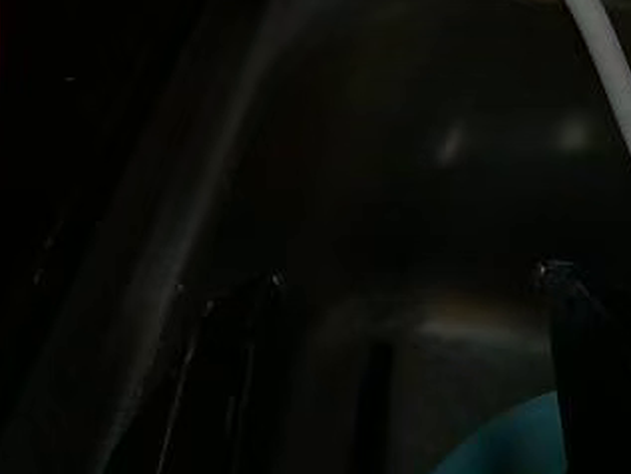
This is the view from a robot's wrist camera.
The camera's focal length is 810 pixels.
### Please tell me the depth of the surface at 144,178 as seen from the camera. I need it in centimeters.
18.0

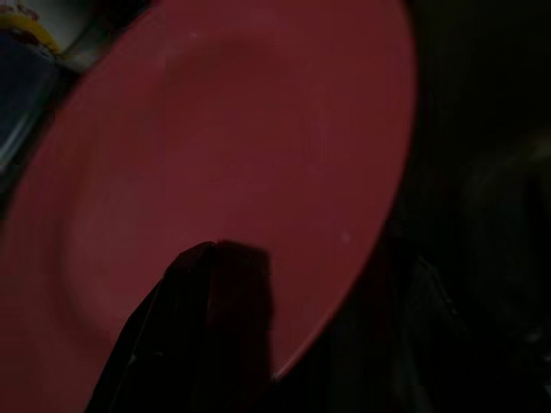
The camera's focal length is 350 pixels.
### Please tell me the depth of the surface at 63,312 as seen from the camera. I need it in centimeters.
16.1

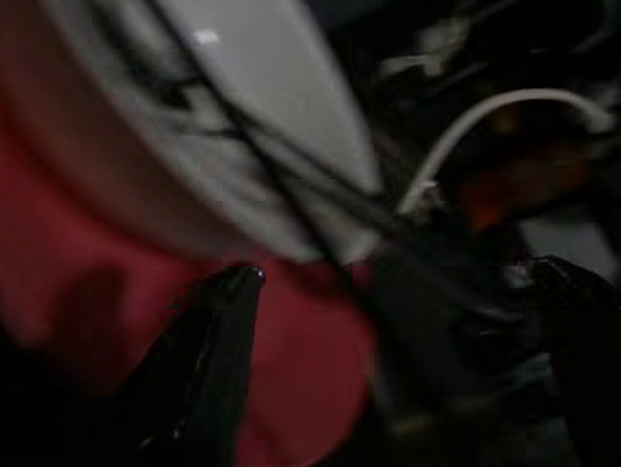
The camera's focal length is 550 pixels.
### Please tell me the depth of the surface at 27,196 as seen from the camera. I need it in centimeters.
12.9

